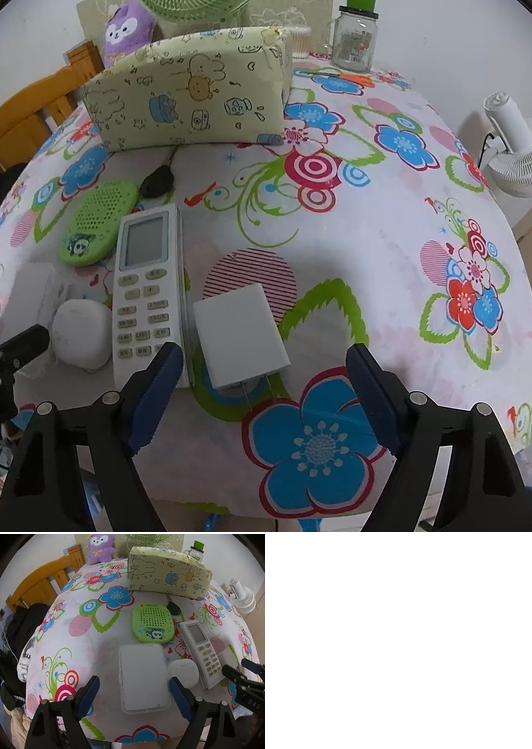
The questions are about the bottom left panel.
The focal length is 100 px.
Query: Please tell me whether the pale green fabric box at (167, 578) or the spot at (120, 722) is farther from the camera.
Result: The pale green fabric box at (167, 578).
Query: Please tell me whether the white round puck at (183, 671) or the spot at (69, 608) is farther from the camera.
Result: The spot at (69, 608).
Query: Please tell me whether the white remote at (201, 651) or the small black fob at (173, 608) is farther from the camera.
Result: The small black fob.
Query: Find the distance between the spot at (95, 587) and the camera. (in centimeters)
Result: 23.6 centimeters.
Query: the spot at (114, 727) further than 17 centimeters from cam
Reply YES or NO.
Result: NO.
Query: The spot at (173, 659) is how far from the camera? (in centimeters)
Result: 15.1 centimeters.
